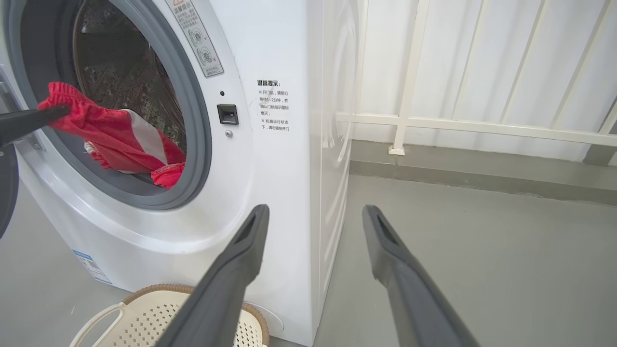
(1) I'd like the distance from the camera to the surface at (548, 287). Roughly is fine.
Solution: 58 centimetres
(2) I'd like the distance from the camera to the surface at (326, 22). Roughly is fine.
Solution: 22 centimetres
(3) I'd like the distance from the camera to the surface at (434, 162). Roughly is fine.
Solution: 105 centimetres
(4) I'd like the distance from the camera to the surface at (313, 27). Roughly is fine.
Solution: 19 centimetres
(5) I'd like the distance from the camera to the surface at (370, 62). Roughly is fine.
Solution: 107 centimetres
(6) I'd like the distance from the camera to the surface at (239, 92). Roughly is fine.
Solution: 25 centimetres
